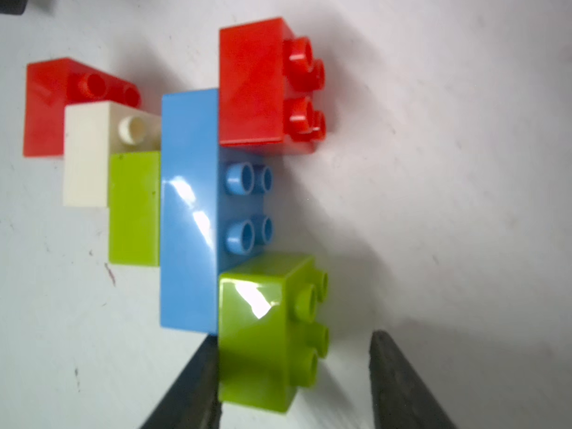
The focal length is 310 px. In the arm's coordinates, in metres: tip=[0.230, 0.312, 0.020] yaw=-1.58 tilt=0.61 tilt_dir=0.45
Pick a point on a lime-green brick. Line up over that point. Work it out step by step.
Lime-green brick: at (272, 292)
Where the gripper would land: (291, 350)
Error right in the image ≈ 0.001 m
Error up in the image ≈ 0.021 m
Image right, in the arm's axes = (cos(yaw), sin(yaw)) = (cos(-1.58), sin(-1.58)) = (-0.009, -1.000)
Image up, in the arm's axes = (-sin(yaw), cos(yaw)) = (1.000, -0.009)
Move = error right × image right + error up × image up = 0.001 × (-0.009, -1.000) + 0.021 × (1.000, -0.009) = (0.021, -0.001) m
Goal = tip + move = (0.230, 0.312) + (0.021, -0.001) = (0.251, 0.311) m
Length of the move = √(0.021² + (-0.001)²) = 0.021 m
Lined up to begin with (within 0.02 m)? 0.021 ≥ 0.02, so no
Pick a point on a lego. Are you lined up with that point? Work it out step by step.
Lego: at (64, 82)
Where the gripper would land: (291, 350)
Error right in the image ≈ -0.077 m
Error up in the image ≈ 0.079 m
Image right, in the arm's axes = (cos(yaw), sin(yaw)) = (cos(-1.58), sin(-1.58)) = (-0.009, -1.000)
Image up, in the arm's axes = (-sin(yaw), cos(yaw)) = (1.000, -0.009)
Move = error right × image right + error up × image up = -0.077 × (-0.009, -1.000) + 0.079 × (1.000, -0.009) = (0.080, 0.076) m
Goal = tip + move = (0.230, 0.312) + (0.080, 0.076) = (0.310, 0.388) m
Length of the move = √(0.080² + 0.076²) = 0.110 m
Lined up (within 0.02 m)? 0.110 ≥ 0.02, so no
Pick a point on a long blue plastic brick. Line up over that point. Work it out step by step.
Long blue plastic brick: at (204, 169)
Where the gripper would land: (291, 350)
Error right in the image ≈ -0.020 m
Error up in the image ≈ 0.050 m
Image right, in the arm's axes = (cos(yaw), sin(yaw)) = (cos(-1.58), sin(-1.58)) = (-0.009, -1.000)
Image up, in the arm's axes = (-sin(yaw), cos(yaw)) = (1.000, -0.009)
Move = error right × image right + error up × image up = -0.020 × (-0.009, -1.000) + 0.050 × (1.000, -0.009) = (0.050, 0.020) m
Goal = tip + move = (0.230, 0.312) + (0.050, 0.020) = (0.280, 0.332) m
Length of the move = √(0.050² + 0.020²) = 0.054 m
Lined up to begin with (within 0.02 m)? 0.054 ≥ 0.02, so no
